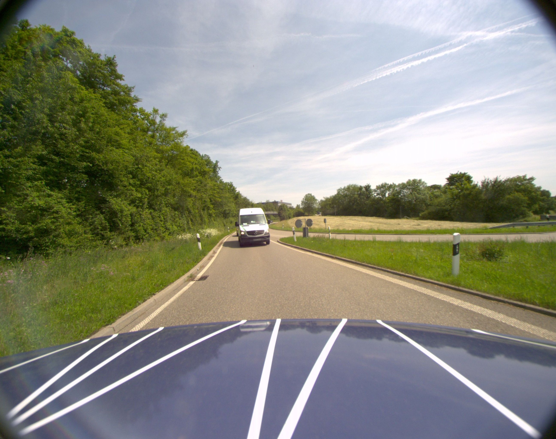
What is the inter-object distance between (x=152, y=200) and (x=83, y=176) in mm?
4879

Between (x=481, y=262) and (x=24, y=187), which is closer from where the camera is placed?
(x=481, y=262)

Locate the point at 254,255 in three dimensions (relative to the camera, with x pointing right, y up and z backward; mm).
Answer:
(-1221, -1665, -9690)

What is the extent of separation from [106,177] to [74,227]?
4.02 metres

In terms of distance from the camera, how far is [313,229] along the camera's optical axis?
2652 cm

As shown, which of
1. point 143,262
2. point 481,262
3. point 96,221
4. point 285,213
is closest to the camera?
point 481,262

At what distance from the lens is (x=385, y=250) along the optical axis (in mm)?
9495

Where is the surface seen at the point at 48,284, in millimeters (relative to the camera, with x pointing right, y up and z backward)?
(-5269, -1430, -4456)

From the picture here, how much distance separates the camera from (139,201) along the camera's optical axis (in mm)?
14701

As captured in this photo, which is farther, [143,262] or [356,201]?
[356,201]

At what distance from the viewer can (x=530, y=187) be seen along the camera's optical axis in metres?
43.4

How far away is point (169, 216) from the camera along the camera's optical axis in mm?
17979

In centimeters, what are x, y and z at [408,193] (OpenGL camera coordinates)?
(3137, 682, -4744)

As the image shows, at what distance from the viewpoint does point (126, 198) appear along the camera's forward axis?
43.3ft

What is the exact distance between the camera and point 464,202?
3474cm

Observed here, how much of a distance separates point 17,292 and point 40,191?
270 inches

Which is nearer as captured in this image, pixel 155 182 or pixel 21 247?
pixel 21 247

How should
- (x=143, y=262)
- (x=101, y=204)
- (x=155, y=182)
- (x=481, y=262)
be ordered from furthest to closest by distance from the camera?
(x=155, y=182)
(x=101, y=204)
(x=143, y=262)
(x=481, y=262)

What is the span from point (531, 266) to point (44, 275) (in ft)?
43.2

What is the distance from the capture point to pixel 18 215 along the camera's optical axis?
8.28 meters

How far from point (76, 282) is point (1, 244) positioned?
710cm

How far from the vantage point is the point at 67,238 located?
9.40m

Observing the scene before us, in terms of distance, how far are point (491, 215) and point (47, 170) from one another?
5087cm
